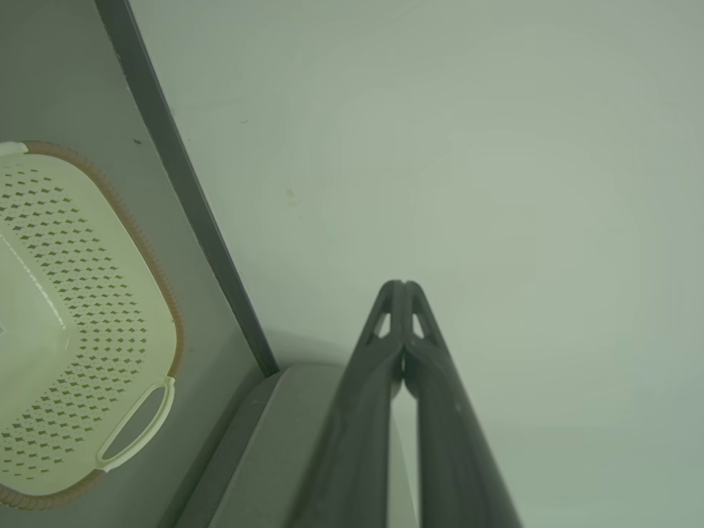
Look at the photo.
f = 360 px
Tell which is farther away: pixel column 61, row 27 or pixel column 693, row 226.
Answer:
Pixel column 61, row 27.
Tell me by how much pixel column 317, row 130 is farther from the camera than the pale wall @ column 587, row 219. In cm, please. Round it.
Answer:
7 cm.
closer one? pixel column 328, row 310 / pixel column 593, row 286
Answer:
Pixel column 593, row 286.
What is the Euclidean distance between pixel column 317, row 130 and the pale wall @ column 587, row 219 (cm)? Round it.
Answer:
31 cm.
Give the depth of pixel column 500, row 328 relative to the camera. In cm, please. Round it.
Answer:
44 cm.
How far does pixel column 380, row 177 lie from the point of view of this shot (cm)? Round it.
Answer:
42 cm.
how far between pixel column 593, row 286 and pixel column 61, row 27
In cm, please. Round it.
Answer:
63 cm.
